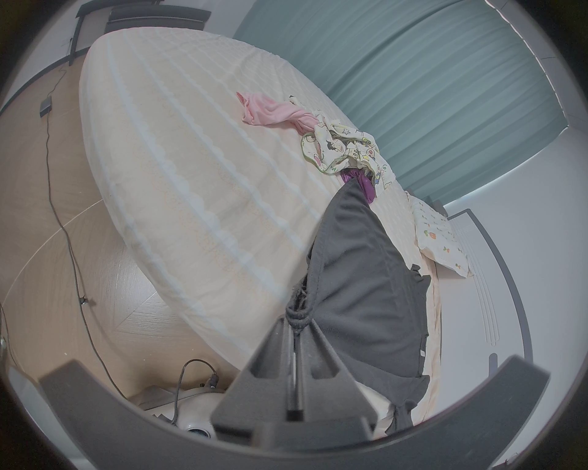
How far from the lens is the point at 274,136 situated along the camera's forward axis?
0.989 feet

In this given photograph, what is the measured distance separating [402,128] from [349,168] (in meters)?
1.367

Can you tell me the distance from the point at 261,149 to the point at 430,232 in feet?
3.110

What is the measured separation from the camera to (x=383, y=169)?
1.271 feet

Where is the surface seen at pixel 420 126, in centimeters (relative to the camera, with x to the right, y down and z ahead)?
(114.5, -99.0, 101.2)

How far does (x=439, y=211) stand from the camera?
1.137 meters

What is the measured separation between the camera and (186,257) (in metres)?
0.140

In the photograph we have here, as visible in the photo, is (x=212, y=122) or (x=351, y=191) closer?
(x=212, y=122)

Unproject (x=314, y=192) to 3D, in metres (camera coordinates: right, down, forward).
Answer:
(0.040, -0.085, 0.304)

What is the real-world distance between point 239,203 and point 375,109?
1.685 meters

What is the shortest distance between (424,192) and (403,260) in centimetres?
147.3

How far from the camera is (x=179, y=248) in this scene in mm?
138

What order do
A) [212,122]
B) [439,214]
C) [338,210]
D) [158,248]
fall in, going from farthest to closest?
1. [439,214]
2. [338,210]
3. [212,122]
4. [158,248]

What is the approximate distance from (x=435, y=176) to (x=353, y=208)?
5.292ft

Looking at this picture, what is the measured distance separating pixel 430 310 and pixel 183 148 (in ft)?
3.242

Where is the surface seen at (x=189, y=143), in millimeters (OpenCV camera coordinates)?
(-144, -127, 176)

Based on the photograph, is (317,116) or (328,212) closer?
(328,212)

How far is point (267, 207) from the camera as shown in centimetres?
22.1

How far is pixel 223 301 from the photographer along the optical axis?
0.480ft

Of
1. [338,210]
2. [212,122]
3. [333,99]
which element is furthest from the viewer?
[333,99]

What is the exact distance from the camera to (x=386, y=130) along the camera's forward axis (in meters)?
1.198

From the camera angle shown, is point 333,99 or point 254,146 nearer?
point 254,146

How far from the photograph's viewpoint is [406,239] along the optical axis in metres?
0.599
